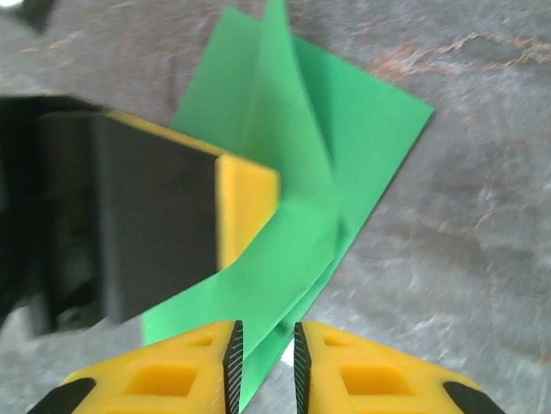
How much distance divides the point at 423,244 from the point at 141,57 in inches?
5.79

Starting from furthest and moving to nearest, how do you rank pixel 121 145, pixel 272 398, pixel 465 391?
pixel 272 398, pixel 121 145, pixel 465 391

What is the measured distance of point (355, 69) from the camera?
0.135m

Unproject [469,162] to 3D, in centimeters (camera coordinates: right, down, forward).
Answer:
(6.1, -1.4, 12.2)

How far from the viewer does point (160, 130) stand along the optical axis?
120 mm

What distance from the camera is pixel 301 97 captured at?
136 millimetres

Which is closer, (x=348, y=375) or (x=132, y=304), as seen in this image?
(x=348, y=375)

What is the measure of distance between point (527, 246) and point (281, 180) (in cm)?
8.3

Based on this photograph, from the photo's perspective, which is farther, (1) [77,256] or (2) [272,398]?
(2) [272,398]

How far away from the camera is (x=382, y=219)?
136mm

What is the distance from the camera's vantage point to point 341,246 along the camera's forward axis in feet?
0.465

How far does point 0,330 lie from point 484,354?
0.139 m

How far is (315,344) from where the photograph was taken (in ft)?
0.254

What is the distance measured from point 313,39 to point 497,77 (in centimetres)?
6.3

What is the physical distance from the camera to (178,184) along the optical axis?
0.108 meters

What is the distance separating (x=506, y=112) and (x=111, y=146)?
114mm

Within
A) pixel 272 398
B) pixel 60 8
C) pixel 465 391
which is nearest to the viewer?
pixel 465 391

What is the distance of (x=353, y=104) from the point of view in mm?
136

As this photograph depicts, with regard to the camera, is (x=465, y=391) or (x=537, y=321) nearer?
(x=465, y=391)

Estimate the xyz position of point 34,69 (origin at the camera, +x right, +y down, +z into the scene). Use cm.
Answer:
(-13.7, -7.8, 21.4)

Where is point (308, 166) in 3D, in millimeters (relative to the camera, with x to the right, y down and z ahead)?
(12, -15, 143)

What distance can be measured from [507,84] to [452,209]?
0.041 metres

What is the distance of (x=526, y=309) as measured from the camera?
11.9cm
